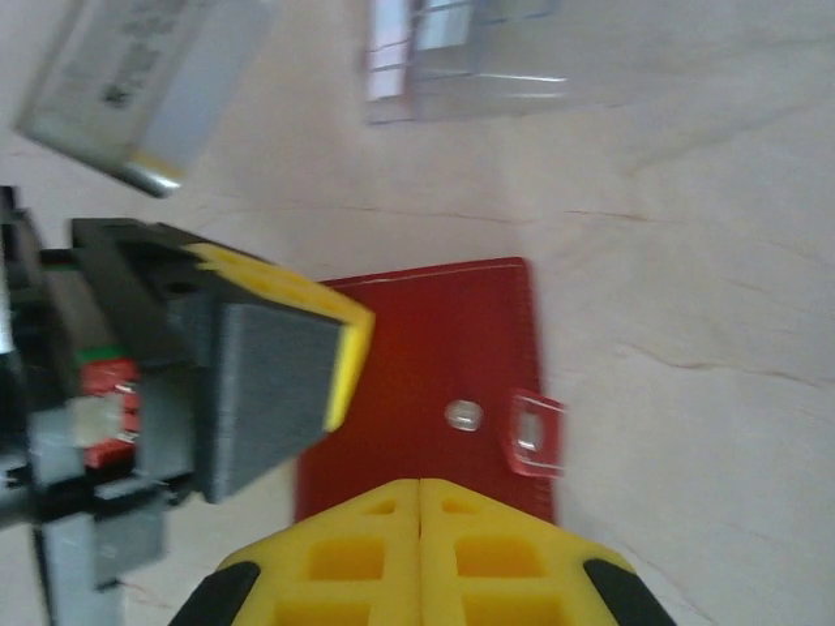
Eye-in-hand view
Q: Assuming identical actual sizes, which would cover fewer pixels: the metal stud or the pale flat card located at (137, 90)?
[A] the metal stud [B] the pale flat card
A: A
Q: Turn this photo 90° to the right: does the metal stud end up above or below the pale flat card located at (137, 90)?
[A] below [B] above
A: A
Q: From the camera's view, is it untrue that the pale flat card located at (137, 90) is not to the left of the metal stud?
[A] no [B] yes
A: B
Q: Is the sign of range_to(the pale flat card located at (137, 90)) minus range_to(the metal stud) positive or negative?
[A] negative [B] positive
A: A
